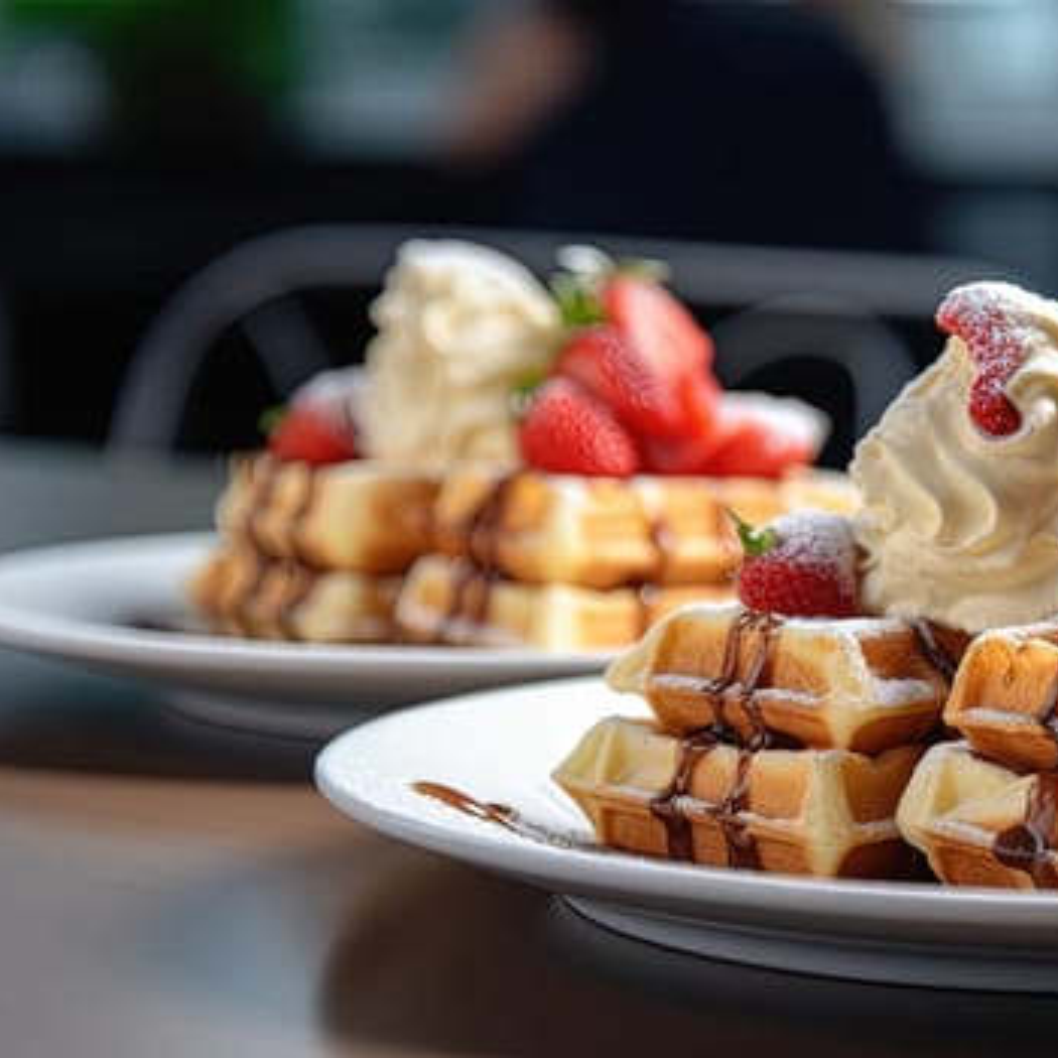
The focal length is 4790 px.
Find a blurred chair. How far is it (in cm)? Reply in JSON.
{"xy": [723, 288], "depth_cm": 213.4}
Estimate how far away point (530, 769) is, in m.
0.901
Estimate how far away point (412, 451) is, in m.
1.158
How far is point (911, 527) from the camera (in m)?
0.850
